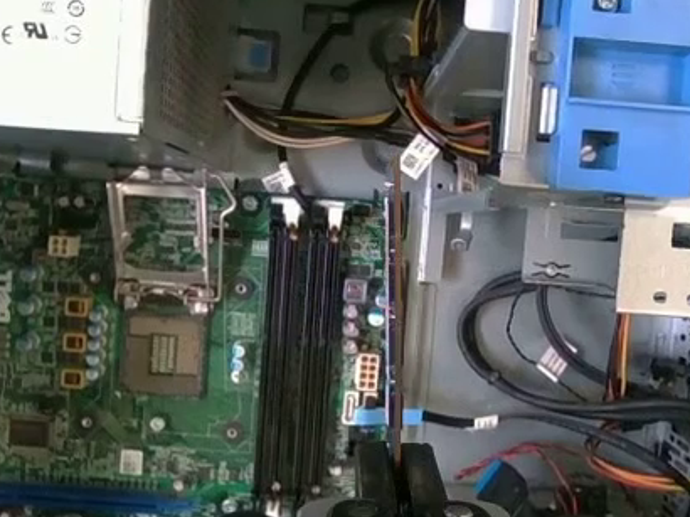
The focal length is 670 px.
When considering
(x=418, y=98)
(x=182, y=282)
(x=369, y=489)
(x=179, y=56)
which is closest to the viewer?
(x=369, y=489)

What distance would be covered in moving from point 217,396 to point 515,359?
157mm

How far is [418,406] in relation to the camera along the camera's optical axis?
356 mm

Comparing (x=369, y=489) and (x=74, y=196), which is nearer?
(x=369, y=489)

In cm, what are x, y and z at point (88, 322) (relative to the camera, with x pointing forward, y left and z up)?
(33.9, 13.1, -3.3)

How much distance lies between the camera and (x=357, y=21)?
34.1cm

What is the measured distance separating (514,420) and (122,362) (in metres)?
0.205

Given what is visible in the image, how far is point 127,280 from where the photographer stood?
0.334m

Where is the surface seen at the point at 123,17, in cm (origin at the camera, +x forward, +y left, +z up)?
(19.3, 6.4, 7.0)

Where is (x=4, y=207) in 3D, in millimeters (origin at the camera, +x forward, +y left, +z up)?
(337, 173, 26)

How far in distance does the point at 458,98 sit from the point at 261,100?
0.108 m

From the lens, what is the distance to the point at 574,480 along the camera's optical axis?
342mm

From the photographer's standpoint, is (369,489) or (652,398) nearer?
(369,489)

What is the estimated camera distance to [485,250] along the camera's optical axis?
35.1cm

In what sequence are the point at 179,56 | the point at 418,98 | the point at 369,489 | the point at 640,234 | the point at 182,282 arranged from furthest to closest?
the point at 182,282 > the point at 418,98 > the point at 179,56 > the point at 640,234 > the point at 369,489

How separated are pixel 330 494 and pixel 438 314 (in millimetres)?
109

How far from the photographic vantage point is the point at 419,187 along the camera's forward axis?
1.128 ft

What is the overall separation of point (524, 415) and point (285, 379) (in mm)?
122

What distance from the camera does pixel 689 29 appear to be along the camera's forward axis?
0.182 metres

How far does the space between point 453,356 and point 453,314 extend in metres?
0.023

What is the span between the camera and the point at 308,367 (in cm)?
33.6

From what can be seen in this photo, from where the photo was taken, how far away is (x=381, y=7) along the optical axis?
1.114 feet

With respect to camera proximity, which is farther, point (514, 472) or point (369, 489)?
point (514, 472)
